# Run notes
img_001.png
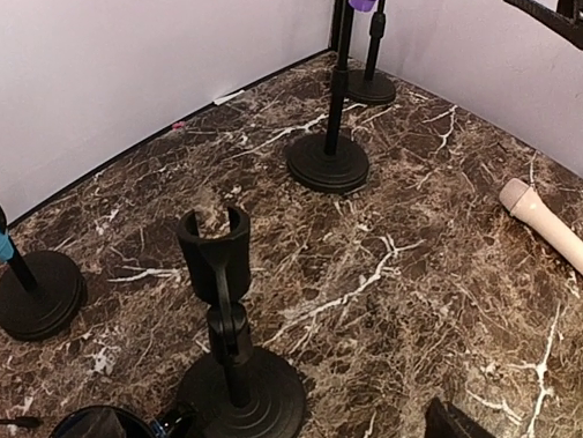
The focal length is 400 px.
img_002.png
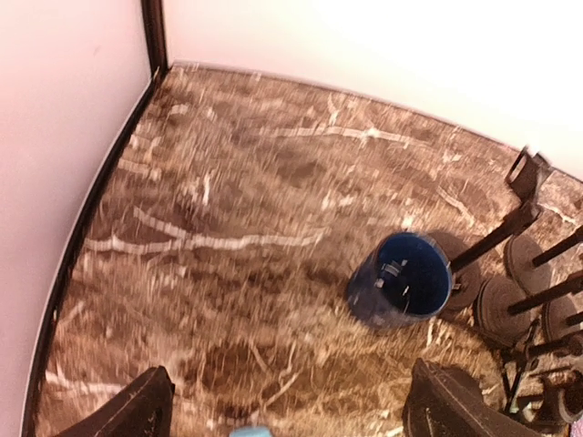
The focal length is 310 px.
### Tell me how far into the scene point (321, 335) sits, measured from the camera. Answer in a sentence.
Relative to the camera, point (321, 335) sits at a depth of 12.3 inches.

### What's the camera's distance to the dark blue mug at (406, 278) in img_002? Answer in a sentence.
The dark blue mug at (406, 278) in img_002 has a depth from the camera of 13.0 inches.

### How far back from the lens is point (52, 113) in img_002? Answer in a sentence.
Judging by eye, point (52, 113) in img_002 is 10.8 inches from the camera.

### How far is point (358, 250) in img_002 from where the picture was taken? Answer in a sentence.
From where the picture was taken, point (358, 250) in img_002 is about 14.5 inches away.

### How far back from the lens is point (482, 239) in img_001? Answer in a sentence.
Judging by eye, point (482, 239) in img_001 is 18.4 inches from the camera.

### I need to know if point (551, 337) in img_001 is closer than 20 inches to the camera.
yes

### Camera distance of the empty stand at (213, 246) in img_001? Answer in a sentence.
The camera's distance to the empty stand at (213, 246) in img_001 comes out to 7.8 inches.

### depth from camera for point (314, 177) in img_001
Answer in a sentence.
Measured from the camera, point (314, 177) in img_001 is 19.6 inches away.

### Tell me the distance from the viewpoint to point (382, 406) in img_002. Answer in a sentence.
The distance from the camera to point (382, 406) in img_002 is 11.1 inches.

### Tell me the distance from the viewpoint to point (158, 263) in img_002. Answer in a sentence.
The image puts point (158, 263) in img_002 at a depth of 12.7 inches.

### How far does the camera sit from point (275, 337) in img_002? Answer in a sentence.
Point (275, 337) in img_002 has a depth from the camera of 12.0 inches.

